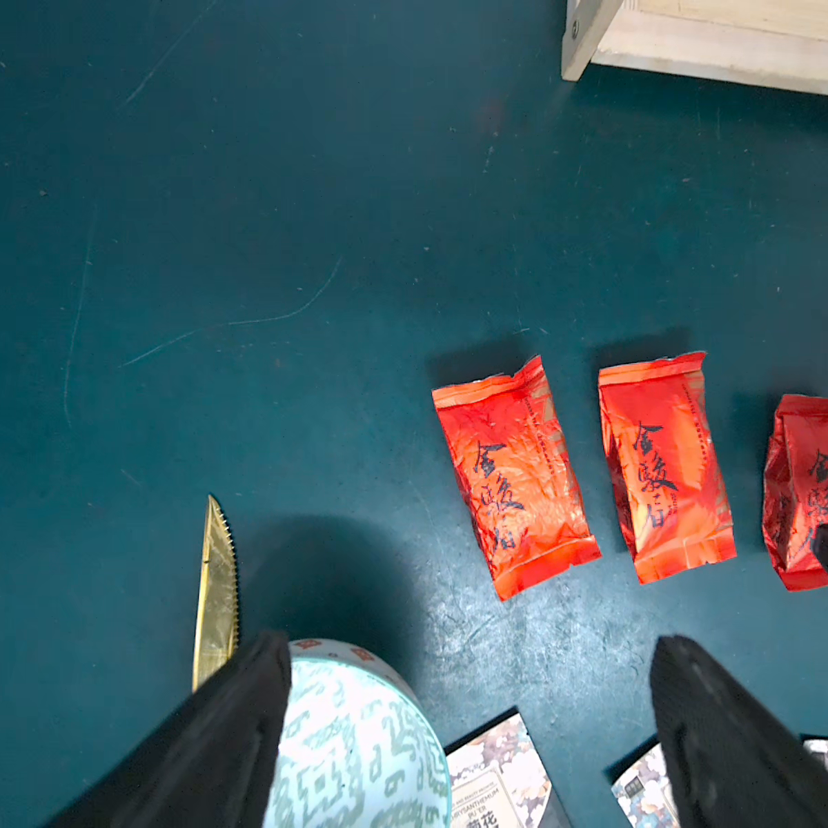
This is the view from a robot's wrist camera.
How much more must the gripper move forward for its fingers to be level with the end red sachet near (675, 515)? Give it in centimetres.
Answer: About 11.5cm
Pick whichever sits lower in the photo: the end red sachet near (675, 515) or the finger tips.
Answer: The finger tips
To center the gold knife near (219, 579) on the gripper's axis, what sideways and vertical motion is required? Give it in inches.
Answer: Left 4.7in / down 3.2in
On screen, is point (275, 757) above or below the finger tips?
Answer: Below
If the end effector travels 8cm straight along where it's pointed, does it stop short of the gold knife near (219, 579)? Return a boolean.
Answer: True
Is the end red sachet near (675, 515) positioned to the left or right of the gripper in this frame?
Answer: Right
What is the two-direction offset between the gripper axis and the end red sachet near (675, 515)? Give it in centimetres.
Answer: Right 9.9cm / down 6.1cm
